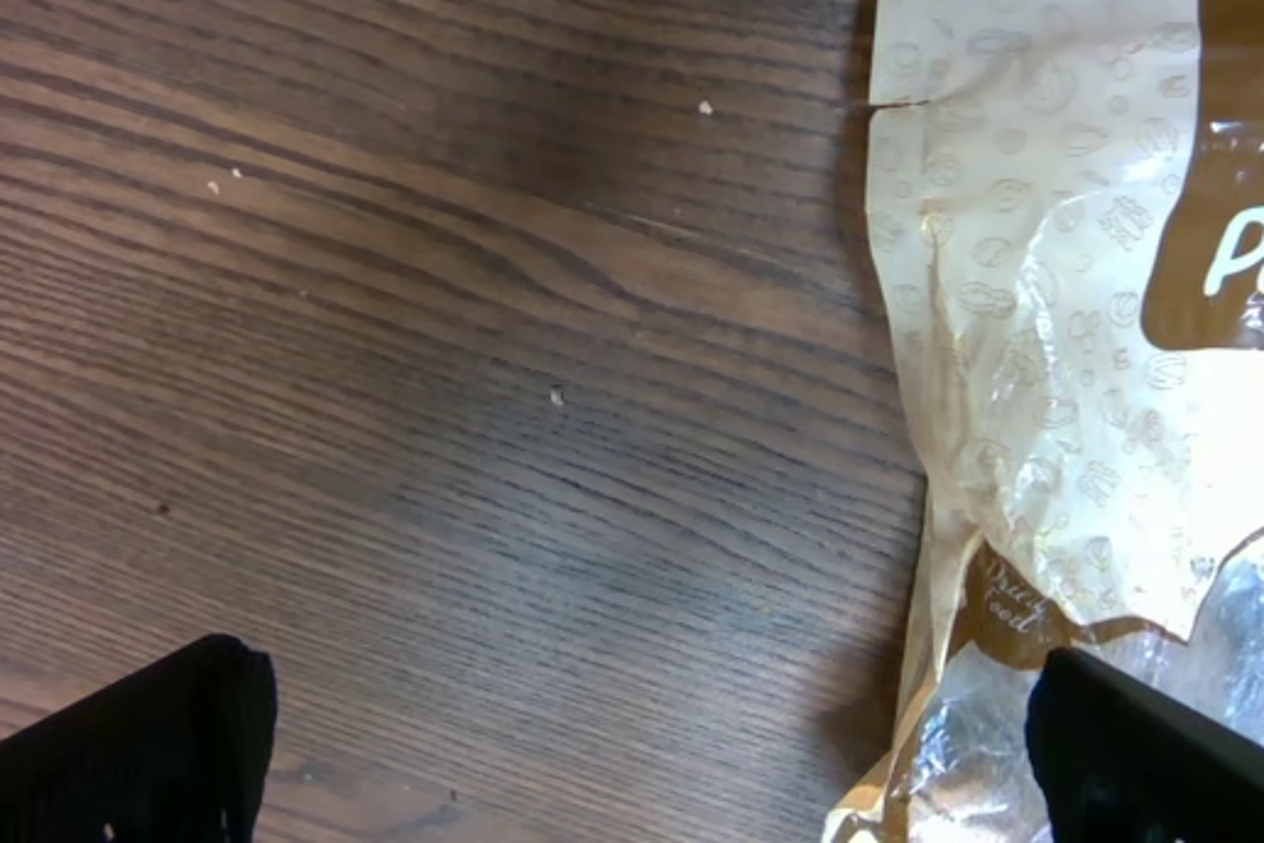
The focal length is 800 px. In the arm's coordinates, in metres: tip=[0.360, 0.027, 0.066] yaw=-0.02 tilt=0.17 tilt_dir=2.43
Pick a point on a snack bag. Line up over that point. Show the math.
Snack bag: pixel (1147, 170)
Going straight down, the gripper lands at: (685, 446)
Gap right in the picture: about 0.067 m
Gap up in the picture: about 0.058 m
Picture right, in the arm's axes = (cos(yaw), sin(yaw)) = (cos(-0.02), sin(-0.02)) = (1.000, -0.020)
Picture up, in the arm's axes = (-sin(yaw), cos(yaw)) = (0.020, 1.000)
Move = gap right * picture right + gap up * picture up = 0.067 * (1.000, -0.020) + 0.058 * (0.020, 1.000) = (0.068, 0.057) m
New position = tip + move = (0.360, 0.027) + (0.068, 0.057) = (0.428, 0.084) m
Length of the move = sqrt(0.068^2 + 0.057^2) = 0.089 m
Lined up to begin with (within 0.02 m)? 0.089 >= 0.02, so no
